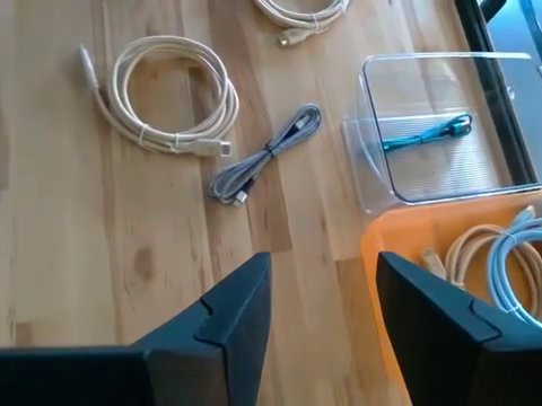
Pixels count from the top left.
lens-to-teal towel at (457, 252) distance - Not found
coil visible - Yes
